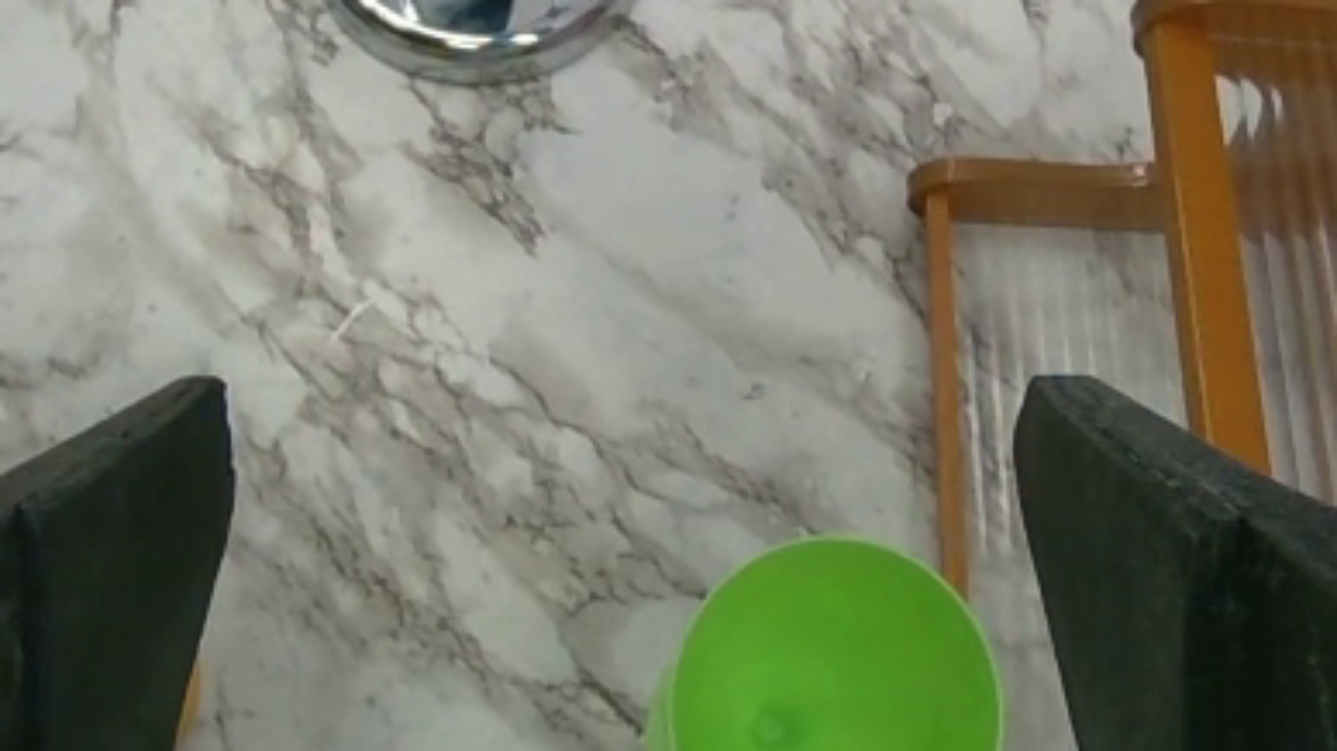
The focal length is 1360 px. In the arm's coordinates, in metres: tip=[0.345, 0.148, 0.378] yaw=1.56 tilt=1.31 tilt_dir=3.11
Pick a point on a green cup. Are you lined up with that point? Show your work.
Green cup: at (825, 742)
Going straight down, the gripper lands at: (559, 710)
Gap right in the picture ≈ 0.077 m
Gap up in the picture ≈ -0.016 m
Picture right, in the arm's axes = (cos(yaw), sin(yaw)) = (cos(1.56), sin(1.56)) = (0.011, 1.000)
Picture up, in the arm's axes = (-sin(yaw), cos(yaw)) = (-1.000, 0.011)
Move = gap right · picture right + gap up · picture up = 0.077 · (0.011, 1.000) + (-0.016) · (-1.000, 0.011) = (0.017, 0.077) m
Goal = tip + move = (0.345, 0.148) + (0.017, 0.077) = (0.362, 0.225) m
Length of the move = √(0.017² + 0.077²) = 0.079 m
Lined up (within 0.02 m)? 0.079 ≥ 0.02, so no
